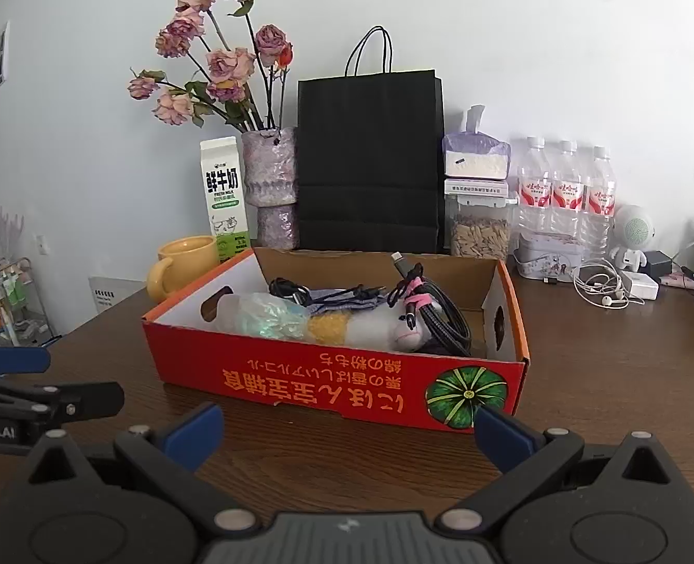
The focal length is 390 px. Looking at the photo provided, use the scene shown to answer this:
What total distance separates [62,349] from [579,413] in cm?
60.7

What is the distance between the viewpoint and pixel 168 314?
0.35m

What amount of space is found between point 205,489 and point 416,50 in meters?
0.75

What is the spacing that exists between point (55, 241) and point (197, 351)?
1419 millimetres

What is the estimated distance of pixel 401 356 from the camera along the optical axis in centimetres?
25.3

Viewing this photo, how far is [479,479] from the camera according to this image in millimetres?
226

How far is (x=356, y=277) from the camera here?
489 mm

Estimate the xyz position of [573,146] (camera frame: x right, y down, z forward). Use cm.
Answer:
(39.0, -24.5, 55.8)

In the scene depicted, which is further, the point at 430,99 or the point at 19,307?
the point at 19,307

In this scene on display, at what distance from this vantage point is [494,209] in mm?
568

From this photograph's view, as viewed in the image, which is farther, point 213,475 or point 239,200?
point 239,200

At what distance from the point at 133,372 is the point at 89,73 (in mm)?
1104

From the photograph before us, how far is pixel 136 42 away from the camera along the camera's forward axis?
0.80 m

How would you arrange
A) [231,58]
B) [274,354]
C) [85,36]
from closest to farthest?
[274,354] → [231,58] → [85,36]

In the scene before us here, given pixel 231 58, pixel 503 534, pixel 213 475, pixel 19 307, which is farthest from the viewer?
pixel 19 307

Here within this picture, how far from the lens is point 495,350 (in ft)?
1.11

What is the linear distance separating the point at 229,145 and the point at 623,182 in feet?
2.41

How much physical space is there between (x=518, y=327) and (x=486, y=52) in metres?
0.56

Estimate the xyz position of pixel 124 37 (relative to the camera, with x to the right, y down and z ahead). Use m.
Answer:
(-0.634, -0.721, 0.807)

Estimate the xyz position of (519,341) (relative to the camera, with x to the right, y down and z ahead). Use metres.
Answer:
(0.125, 0.041, 0.257)

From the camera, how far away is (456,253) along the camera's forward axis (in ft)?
2.02

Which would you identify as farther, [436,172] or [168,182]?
[168,182]

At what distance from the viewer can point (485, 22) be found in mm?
554
